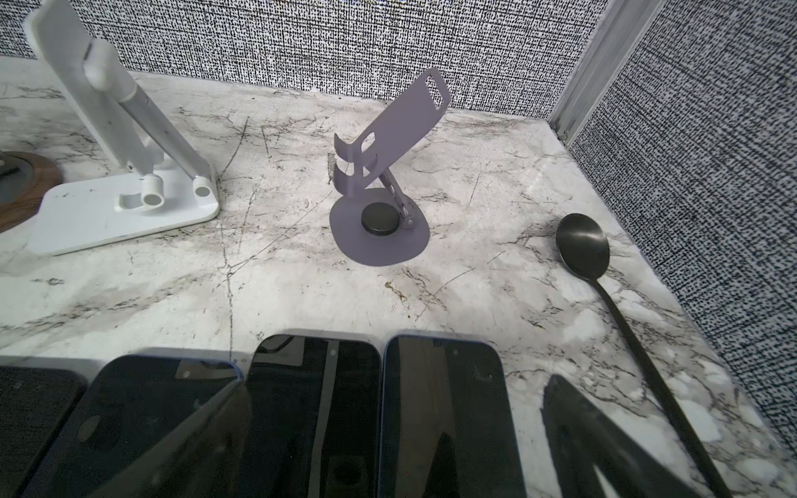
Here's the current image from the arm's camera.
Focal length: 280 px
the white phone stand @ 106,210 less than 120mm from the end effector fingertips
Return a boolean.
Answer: False
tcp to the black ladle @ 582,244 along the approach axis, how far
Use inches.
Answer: 5.5in forward.
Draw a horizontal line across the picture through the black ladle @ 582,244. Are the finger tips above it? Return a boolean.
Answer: False.
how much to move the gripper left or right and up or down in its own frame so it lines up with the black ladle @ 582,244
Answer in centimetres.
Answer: To line the gripper up with the black ladle @ 582,244 in its own frame, it should move 16.5cm right and 2.1cm down.
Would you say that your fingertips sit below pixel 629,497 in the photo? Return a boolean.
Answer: False.
